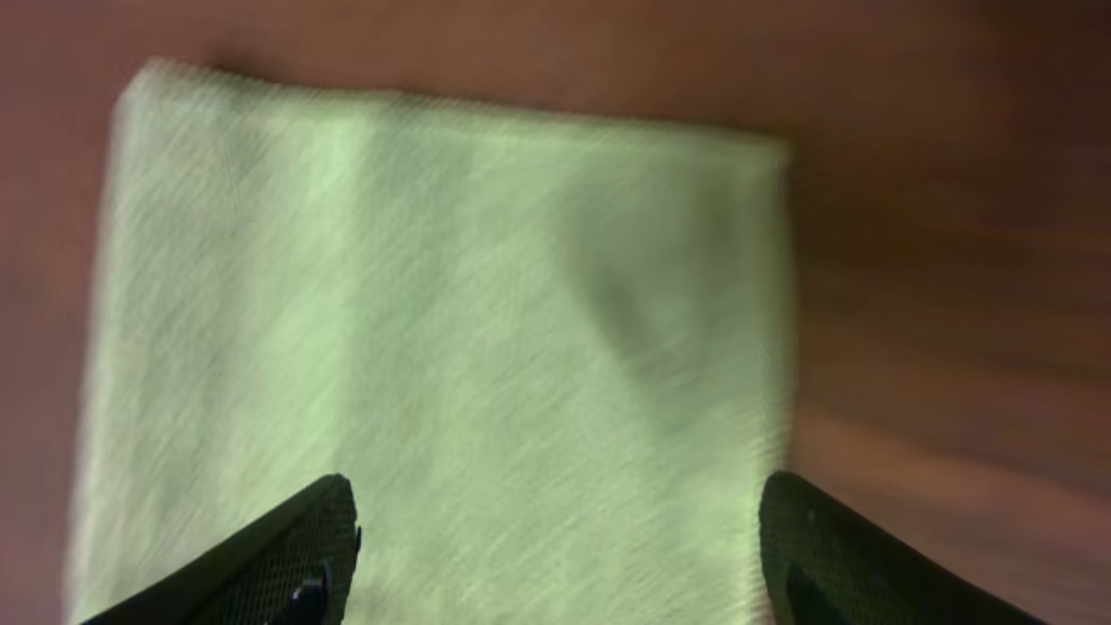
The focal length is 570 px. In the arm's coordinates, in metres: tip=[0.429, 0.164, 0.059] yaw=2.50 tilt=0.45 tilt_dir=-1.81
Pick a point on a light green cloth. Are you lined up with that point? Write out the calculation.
Light green cloth: at (441, 301)
Going straight down, the gripper lands at: (594, 427)
Offset right in the image ~ -0.046 m
Offset up in the image ~ 0.036 m
Image right, in the arm's axes = (cos(yaw), sin(yaw)) = (cos(2.50), sin(2.50)) = (-0.801, 0.598)
Image up, in the arm's axes = (-sin(yaw), cos(yaw)) = (-0.598, -0.801)
Move = offset right * image right + offset up * image up = -0.046 * (-0.801, 0.598) + 0.036 * (-0.598, -0.801) = (0.015, -0.056) m
New position = tip + move = (0.429, 0.164) + (0.015, -0.056) = (0.444, 0.108) m
Distance to move = sqrt(0.015**2 + (-0.056)**2) = 0.058 m
Lined up (within 0.02 m)? 0.058 >= 0.02, so no
